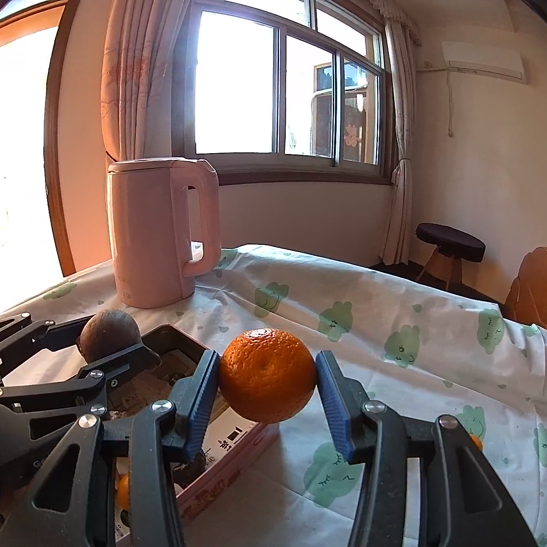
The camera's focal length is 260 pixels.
Of the cloth seen at (430,352) and the orange seen at (266,373), which is a longer way from the camera?
the cloth

Test: the orange seen at (266,373) width greater than 3.7 inches? Yes or no?
no

